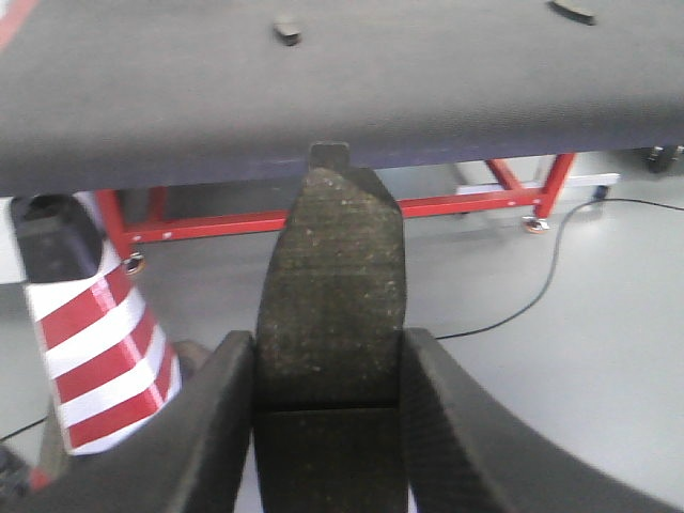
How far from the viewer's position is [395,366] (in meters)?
0.118

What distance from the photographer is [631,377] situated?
1312mm

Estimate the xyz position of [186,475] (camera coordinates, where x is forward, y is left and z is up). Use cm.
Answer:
(7.0, 1.9, -3.2)

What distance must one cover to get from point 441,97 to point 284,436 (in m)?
0.659

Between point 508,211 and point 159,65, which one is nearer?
point 159,65

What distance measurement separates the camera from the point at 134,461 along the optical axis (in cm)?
7.3

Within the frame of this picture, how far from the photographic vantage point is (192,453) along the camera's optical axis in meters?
0.075

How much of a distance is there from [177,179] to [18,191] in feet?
0.625

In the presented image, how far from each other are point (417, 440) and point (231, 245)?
1575 mm

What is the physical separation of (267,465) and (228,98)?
2.082ft

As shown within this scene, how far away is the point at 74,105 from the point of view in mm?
672

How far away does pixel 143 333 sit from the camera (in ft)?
3.184

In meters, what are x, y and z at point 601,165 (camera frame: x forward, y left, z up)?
(2.010, -1.024, 0.258)

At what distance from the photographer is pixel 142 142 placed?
0.639m

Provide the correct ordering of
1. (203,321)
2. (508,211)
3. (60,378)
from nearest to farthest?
(60,378) < (203,321) < (508,211)

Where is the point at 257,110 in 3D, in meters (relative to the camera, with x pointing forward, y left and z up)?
(0.679, 0.093, 0.158)

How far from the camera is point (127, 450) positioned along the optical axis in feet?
0.251

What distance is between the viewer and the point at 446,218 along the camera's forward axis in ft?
5.809

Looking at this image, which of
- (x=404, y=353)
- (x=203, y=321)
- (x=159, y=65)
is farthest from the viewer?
(x=203, y=321)

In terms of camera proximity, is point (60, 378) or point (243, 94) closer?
point (243, 94)

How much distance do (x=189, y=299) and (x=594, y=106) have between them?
1113 mm

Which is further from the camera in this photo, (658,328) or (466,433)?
(658,328)
